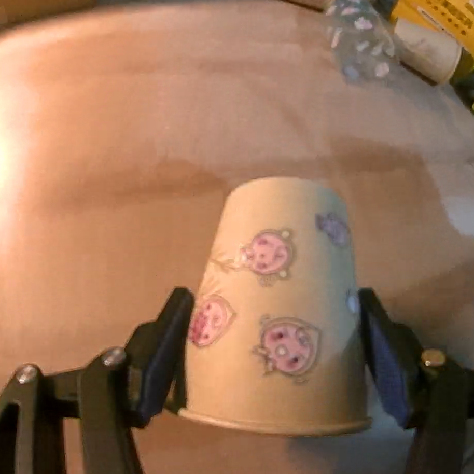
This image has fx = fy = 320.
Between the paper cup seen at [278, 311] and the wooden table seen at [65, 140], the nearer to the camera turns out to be the paper cup.
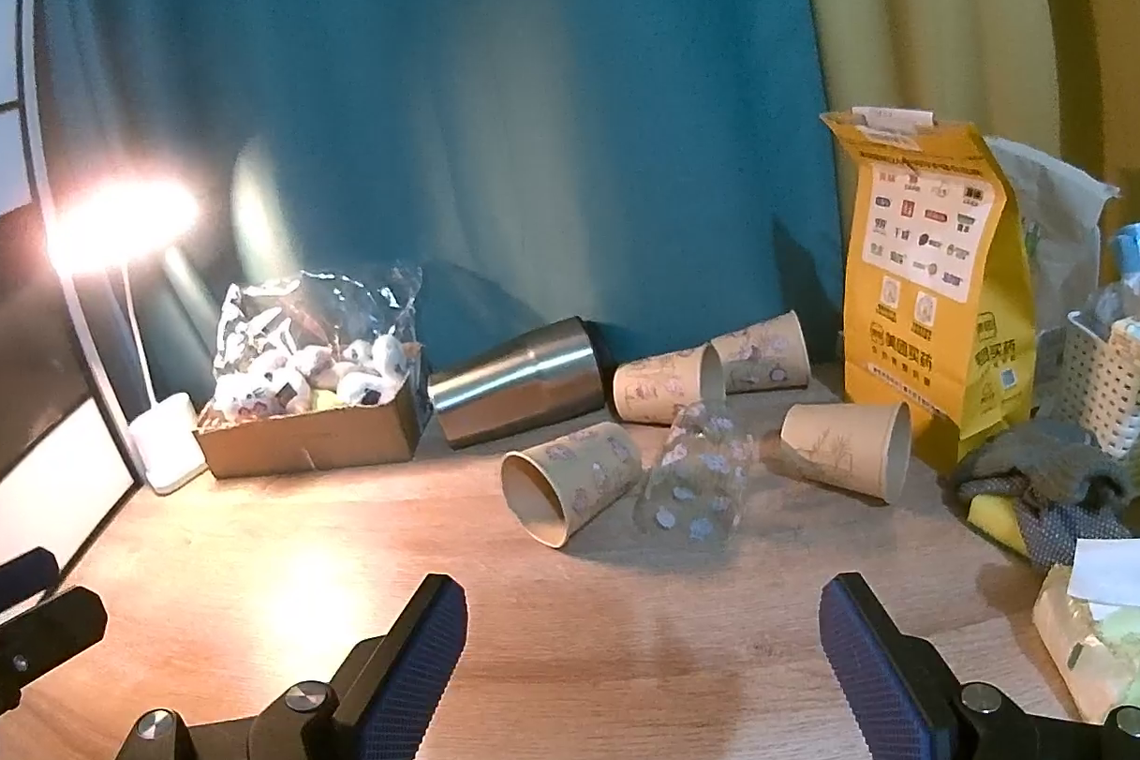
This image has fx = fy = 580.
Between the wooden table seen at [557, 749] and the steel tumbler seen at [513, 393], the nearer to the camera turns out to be the wooden table.
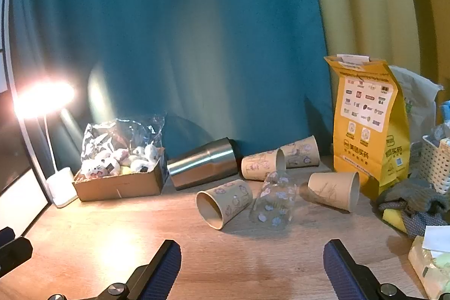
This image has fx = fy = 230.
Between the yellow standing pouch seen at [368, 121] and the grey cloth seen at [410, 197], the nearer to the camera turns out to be the grey cloth.
